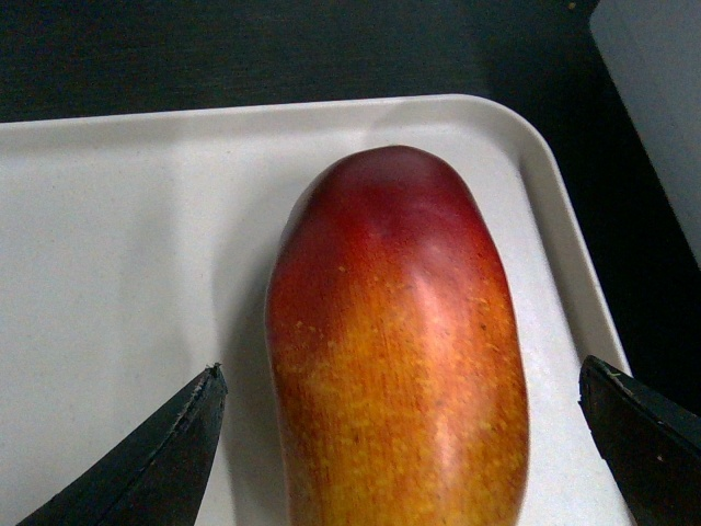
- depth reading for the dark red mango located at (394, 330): 8.4 centimetres.
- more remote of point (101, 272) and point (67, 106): Point (67, 106).
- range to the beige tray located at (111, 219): 15.1 centimetres.
